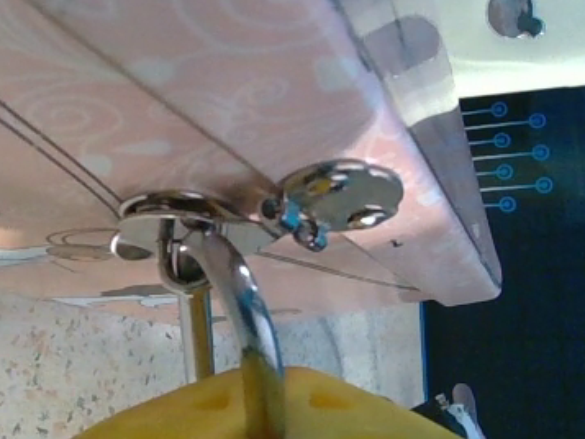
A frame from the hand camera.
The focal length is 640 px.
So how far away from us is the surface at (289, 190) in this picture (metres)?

approx. 0.082 m

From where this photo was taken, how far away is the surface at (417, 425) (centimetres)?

approx. 7.6 cm

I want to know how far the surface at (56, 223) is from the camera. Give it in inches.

approx. 3.8 in

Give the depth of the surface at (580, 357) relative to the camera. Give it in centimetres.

approx. 66.6 cm

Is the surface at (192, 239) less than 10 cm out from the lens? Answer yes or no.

yes

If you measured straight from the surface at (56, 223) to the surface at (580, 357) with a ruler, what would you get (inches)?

approx. 26.4 in

